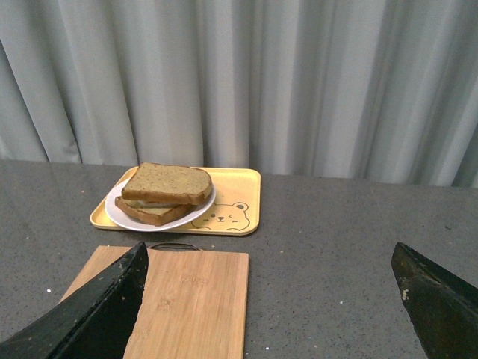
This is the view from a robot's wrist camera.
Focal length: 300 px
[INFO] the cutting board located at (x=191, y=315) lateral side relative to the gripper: left
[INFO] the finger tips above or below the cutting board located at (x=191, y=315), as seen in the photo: above
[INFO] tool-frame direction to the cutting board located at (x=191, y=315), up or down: down
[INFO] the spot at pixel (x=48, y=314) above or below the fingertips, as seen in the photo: below
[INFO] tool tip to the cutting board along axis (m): 0.154
